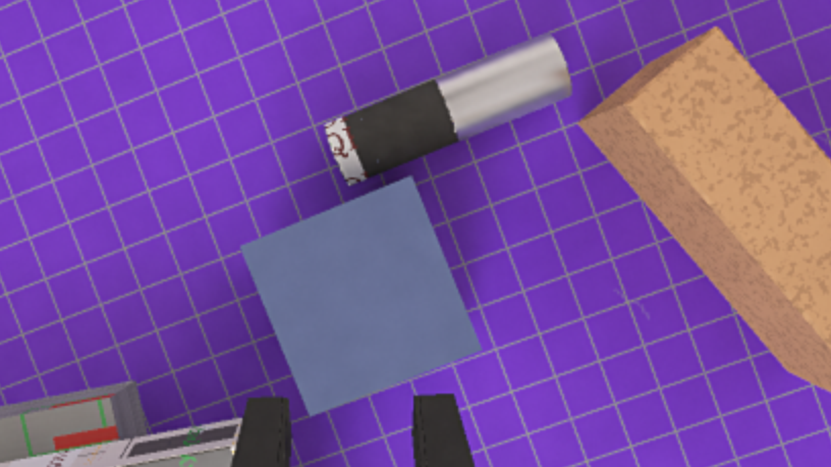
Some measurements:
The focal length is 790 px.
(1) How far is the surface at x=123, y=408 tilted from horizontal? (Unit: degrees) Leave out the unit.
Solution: 89
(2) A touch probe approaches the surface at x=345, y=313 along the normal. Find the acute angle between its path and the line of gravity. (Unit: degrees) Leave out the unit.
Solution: 0
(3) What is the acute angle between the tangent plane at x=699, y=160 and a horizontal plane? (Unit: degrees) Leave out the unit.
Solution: 0
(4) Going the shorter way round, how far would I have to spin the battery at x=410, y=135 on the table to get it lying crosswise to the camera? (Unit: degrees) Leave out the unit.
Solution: 22
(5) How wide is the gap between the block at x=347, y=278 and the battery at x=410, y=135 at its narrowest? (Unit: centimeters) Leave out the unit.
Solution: 0.4
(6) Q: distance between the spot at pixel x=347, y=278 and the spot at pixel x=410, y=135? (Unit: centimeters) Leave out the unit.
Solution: 4.6
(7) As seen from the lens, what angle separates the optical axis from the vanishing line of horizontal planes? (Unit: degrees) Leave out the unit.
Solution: 87
